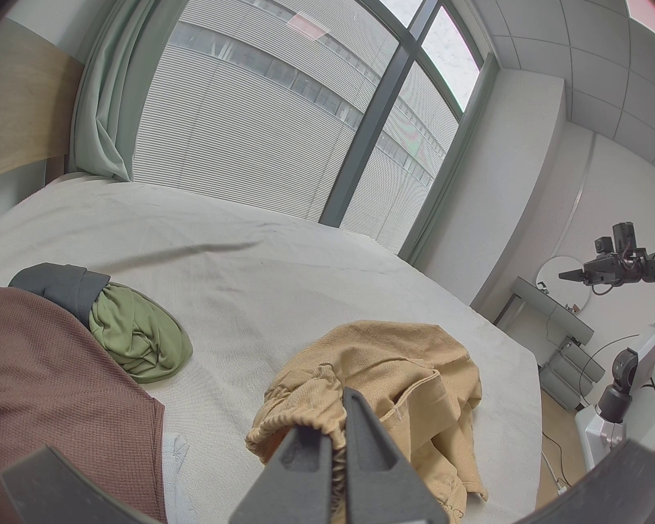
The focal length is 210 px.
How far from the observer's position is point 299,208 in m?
1.422

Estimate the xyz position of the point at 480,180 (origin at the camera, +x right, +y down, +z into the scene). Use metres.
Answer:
(1.461, -0.819, 1.691)

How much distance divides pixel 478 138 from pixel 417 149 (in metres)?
0.798

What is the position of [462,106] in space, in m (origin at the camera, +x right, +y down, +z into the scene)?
(1.379, -1.652, 1.670)

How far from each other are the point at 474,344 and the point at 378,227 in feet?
4.637

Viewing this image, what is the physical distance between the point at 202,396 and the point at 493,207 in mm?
2289

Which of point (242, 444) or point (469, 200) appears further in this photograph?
point (469, 200)

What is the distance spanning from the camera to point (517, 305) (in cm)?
170.1

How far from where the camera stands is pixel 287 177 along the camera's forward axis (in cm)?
126.5

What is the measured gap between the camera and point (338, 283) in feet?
1.910

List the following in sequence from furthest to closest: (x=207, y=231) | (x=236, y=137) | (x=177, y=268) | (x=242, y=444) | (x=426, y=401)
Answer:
(x=236, y=137) > (x=207, y=231) > (x=177, y=268) > (x=242, y=444) > (x=426, y=401)

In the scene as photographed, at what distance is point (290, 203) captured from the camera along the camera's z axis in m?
1.364

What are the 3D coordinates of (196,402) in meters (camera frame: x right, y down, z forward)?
(-0.136, 0.140, 0.165)

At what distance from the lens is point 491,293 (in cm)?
190.3

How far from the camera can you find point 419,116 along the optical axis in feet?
4.904

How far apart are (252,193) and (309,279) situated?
879 millimetres

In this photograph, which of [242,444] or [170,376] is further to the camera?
[170,376]

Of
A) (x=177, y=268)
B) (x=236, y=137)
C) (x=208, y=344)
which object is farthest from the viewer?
(x=236, y=137)

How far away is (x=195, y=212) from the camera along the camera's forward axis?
2.154ft

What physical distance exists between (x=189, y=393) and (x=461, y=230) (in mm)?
2225

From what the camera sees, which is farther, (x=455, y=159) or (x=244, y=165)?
(x=455, y=159)

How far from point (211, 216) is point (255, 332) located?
1.845 ft

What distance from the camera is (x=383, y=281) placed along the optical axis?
2.544 feet
